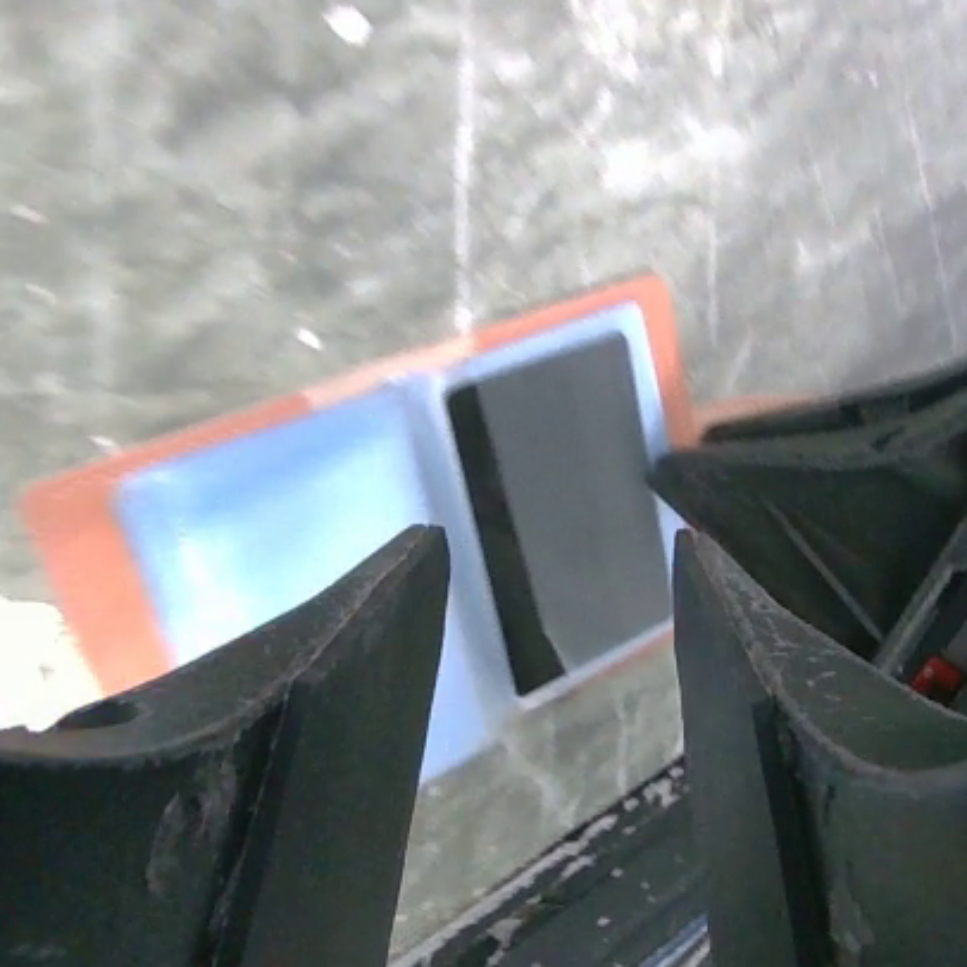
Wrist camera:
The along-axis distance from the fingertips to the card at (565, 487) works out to 7.0cm.
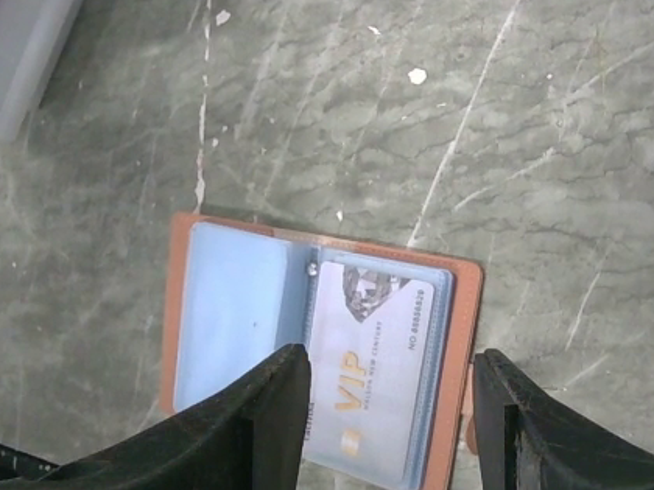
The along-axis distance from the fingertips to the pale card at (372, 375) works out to 5.3cm.
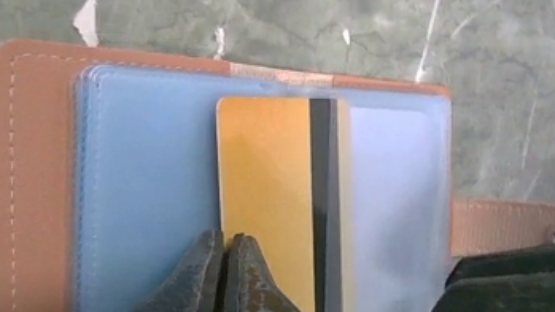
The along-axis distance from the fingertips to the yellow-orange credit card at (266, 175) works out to 2.2cm.
